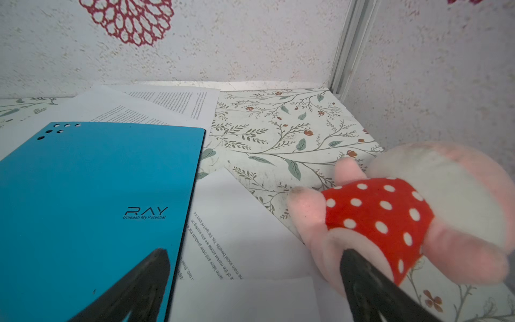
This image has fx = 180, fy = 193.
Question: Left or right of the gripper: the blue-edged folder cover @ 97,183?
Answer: left

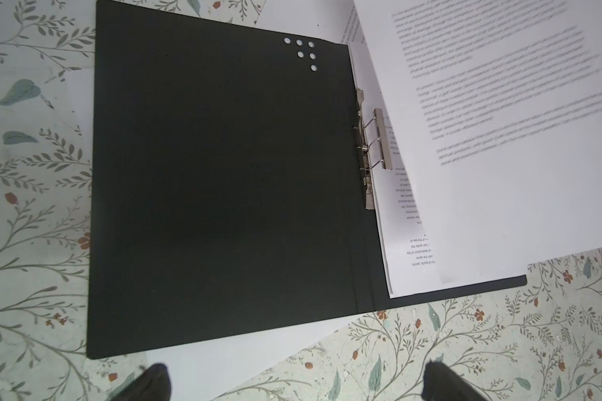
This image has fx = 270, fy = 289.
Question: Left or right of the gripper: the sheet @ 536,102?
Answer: right

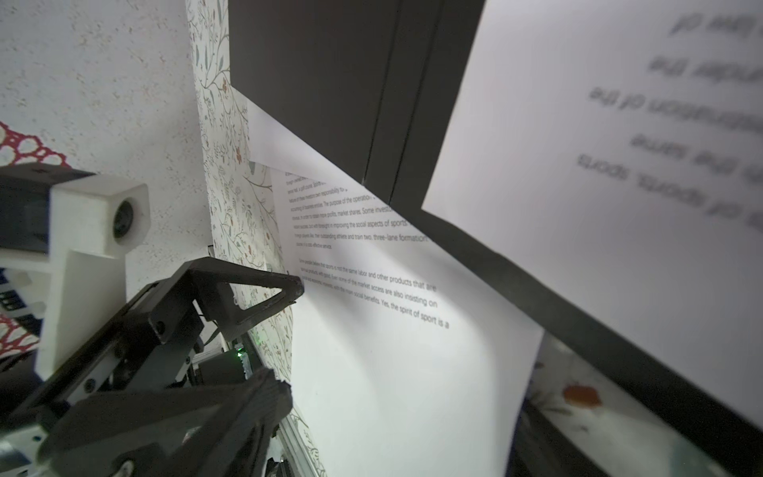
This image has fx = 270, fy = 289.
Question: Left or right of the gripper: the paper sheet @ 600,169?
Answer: right

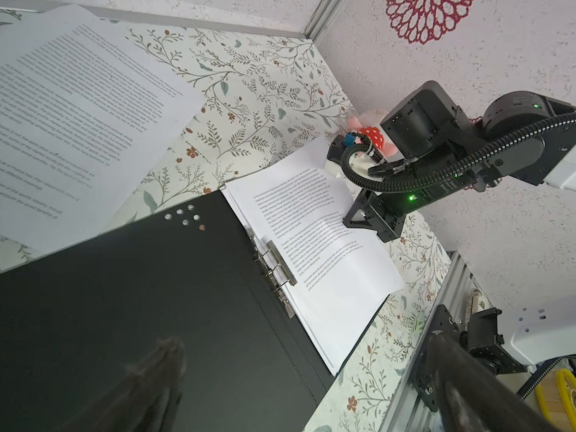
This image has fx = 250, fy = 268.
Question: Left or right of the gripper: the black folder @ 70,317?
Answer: left

